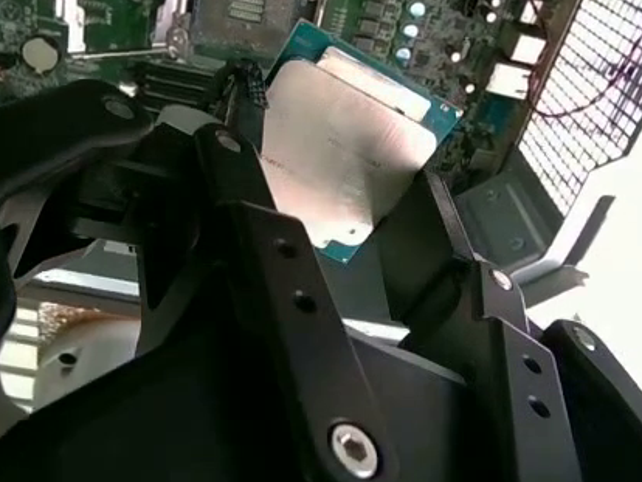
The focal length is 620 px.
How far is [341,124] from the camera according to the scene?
0.484ft

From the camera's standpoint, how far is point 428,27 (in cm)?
34.4

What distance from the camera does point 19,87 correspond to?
1.172 feet

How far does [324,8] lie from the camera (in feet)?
1.103

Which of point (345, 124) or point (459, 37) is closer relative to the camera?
point (345, 124)

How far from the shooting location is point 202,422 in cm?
6.9

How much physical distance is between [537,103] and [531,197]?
55 mm

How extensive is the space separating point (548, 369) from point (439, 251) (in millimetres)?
42

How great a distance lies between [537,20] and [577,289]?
152mm

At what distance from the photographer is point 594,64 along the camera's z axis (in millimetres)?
280

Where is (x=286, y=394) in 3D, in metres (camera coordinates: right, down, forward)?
(-0.004, 0.017, 0.068)

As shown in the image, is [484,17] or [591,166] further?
[484,17]

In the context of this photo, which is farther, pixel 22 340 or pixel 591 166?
pixel 22 340

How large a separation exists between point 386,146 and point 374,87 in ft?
0.052

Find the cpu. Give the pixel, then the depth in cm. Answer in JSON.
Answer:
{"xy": [352, 127], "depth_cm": 14.8}

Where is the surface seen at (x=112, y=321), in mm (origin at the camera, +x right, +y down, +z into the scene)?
(-164, 63, 481)

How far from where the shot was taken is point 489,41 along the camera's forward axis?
0.349 meters

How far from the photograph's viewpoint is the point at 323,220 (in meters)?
0.164
